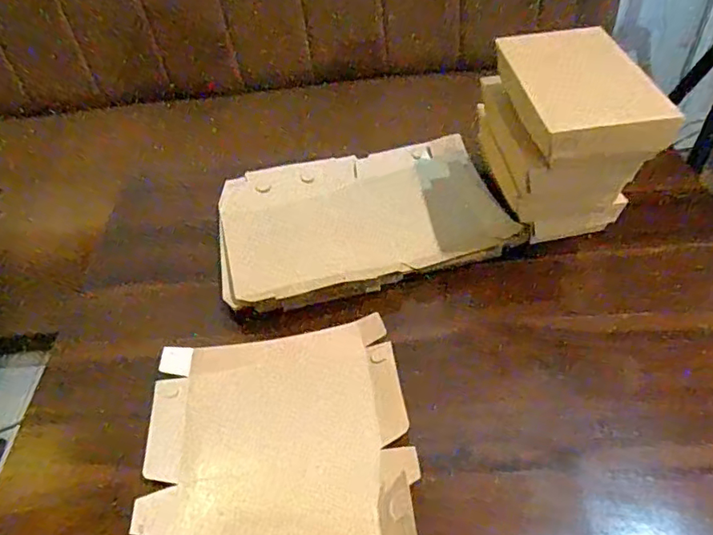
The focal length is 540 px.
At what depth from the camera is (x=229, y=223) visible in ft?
2.21

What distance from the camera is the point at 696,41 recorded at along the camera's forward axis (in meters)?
1.50

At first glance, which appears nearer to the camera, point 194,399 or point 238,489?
point 238,489

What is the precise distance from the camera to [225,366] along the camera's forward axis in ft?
1.83

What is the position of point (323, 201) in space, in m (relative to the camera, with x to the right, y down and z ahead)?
(-0.043, -0.086, 0.709)

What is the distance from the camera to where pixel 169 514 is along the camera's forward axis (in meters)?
0.46

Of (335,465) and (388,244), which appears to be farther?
(388,244)

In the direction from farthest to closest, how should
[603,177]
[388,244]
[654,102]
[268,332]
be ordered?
1. [388,244]
2. [268,332]
3. [603,177]
4. [654,102]

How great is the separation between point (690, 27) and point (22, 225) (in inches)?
66.13

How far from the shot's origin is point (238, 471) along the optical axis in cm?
48.9

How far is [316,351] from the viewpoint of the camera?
56.0 centimetres

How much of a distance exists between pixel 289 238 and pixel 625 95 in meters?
0.39

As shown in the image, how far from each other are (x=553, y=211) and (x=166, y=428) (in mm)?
445

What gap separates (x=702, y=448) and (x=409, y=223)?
37.2 cm

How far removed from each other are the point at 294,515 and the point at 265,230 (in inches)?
13.17

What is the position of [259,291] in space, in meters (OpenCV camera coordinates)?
(-0.106, 0.026, 0.595)

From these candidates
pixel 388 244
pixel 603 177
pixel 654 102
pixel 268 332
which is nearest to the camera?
pixel 654 102

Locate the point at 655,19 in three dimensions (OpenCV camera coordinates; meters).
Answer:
(0.849, -0.704, 1.540)

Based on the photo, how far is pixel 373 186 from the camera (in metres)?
0.72

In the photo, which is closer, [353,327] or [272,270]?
[353,327]

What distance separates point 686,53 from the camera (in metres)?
1.53

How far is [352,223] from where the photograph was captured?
0.68 metres

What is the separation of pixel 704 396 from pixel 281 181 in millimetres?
534
